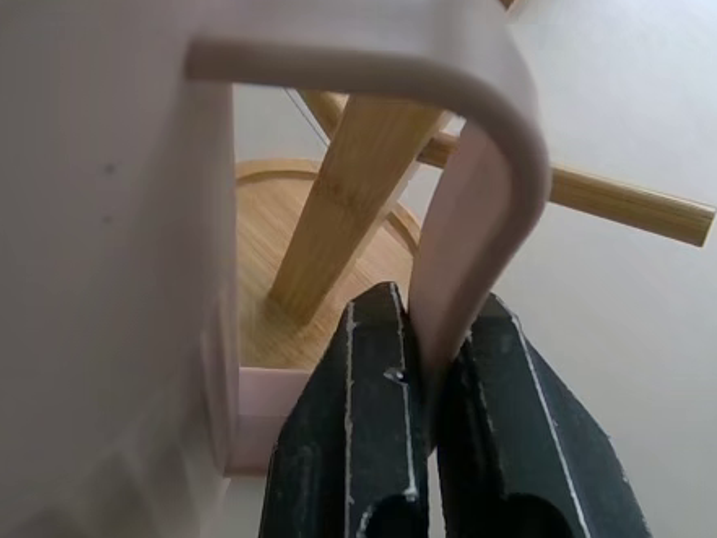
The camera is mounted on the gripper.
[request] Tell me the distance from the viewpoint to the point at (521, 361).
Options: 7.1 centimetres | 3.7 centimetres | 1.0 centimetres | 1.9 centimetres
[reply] 7.1 centimetres
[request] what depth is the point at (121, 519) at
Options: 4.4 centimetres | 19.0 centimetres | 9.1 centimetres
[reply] 9.1 centimetres
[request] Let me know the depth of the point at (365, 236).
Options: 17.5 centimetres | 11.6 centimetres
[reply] 17.5 centimetres
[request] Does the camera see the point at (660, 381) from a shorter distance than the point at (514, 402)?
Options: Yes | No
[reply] No
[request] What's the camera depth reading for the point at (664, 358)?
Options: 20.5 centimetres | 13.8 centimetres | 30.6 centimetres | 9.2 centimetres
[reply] 30.6 centimetres
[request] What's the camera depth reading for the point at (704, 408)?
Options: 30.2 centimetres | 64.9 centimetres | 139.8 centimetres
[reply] 30.2 centimetres
